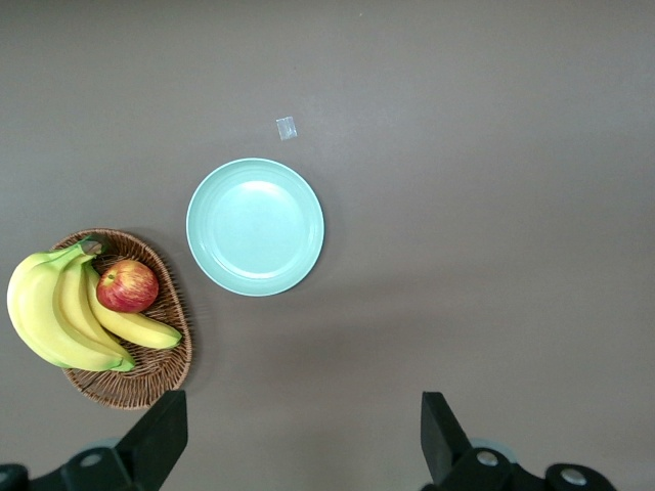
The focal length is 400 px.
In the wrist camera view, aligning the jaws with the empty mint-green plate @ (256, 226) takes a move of 100 millimetres to the left and 59 millimetres up.
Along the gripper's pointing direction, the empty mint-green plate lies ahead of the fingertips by 426 millimetres.
